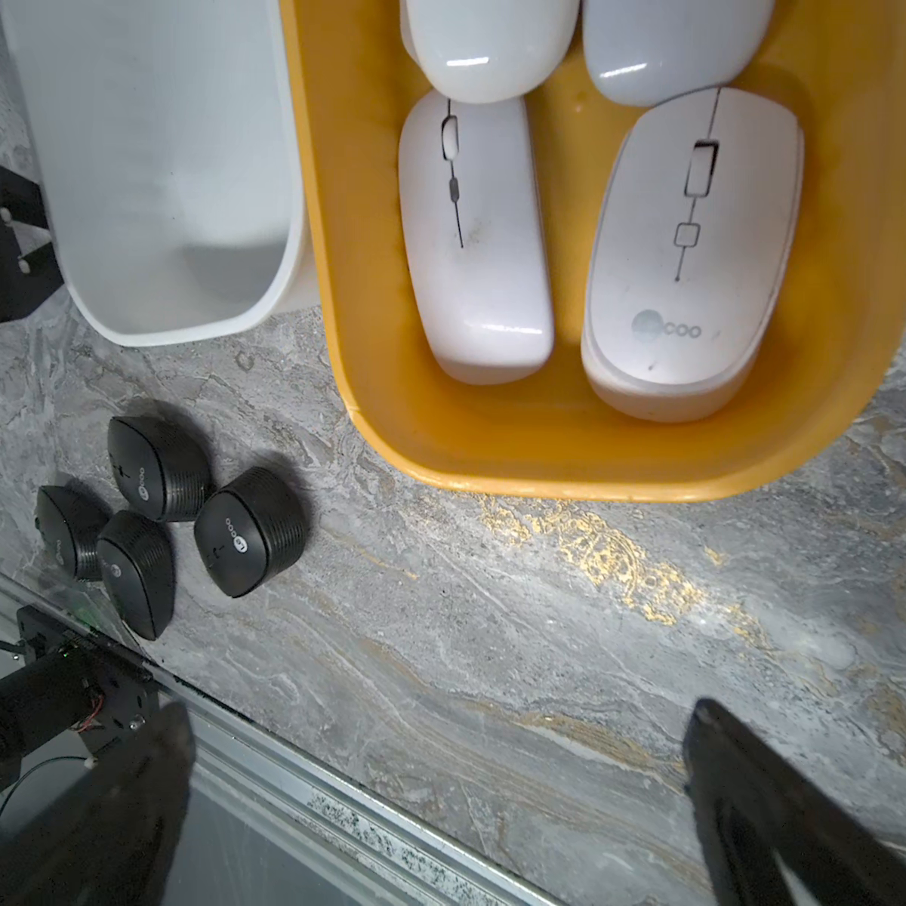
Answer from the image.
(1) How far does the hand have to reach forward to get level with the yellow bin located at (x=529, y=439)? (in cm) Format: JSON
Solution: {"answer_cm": 11.8}
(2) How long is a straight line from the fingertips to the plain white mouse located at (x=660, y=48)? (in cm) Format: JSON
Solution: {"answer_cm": 18.7}
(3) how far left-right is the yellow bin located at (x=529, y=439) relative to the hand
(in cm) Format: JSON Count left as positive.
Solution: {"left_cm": -3.2}
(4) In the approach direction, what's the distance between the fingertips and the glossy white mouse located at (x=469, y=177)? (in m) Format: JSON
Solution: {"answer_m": 0.143}
